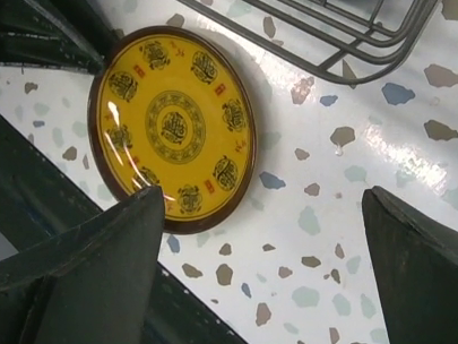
Q1. How far across, left or right, is the amber plate located at <170, 108> from the jaws? No need to be exact.
A1. left by 3 in

Q2. would 4 in of forward travel leave the gripper short of the amber plate located at <170, 108>
(Y/N)
A2. Y

